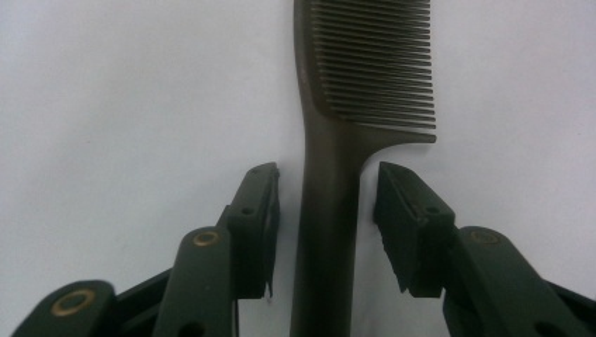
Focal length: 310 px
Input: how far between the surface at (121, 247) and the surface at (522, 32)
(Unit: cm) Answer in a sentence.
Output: The surface at (121, 247) and the surface at (522, 32) sit about 17 cm from each other.
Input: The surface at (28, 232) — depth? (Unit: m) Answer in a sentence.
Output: The depth of the surface at (28, 232) is 0.11 m.
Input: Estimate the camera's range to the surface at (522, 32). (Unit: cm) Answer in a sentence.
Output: The distance from the camera to the surface at (522, 32) is 12 cm.
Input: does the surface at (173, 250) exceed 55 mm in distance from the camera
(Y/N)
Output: Y
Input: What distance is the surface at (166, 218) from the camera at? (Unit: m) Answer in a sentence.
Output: The range from the camera to the surface at (166, 218) is 0.11 m.
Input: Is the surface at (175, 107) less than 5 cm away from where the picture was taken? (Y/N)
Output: N
